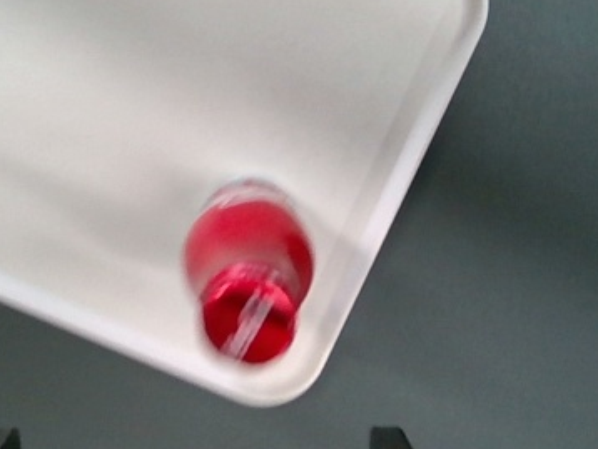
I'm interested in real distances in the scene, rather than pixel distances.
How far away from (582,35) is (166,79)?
8.74 inches

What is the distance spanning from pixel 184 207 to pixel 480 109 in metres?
0.168

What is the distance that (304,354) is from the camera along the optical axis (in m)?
0.365

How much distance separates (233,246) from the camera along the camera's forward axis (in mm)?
254

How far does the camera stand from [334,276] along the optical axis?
36.0 centimetres

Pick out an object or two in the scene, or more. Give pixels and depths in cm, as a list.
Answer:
- tray (22, 72): 32.6 cm

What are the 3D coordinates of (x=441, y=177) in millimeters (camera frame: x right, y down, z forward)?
(77, -25, 360)

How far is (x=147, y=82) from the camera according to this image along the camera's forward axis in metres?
0.334

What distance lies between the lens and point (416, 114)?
35.3cm

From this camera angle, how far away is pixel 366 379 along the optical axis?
1.222 feet

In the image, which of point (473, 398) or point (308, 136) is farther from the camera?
point (473, 398)

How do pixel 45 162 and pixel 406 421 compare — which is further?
pixel 406 421

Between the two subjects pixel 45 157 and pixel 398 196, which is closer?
pixel 45 157

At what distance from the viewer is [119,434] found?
0.362m

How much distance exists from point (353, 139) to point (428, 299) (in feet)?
0.326

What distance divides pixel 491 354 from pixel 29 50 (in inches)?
12.00

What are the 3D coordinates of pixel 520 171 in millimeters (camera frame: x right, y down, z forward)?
(119, -29, 365)

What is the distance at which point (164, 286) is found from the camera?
1.149 feet
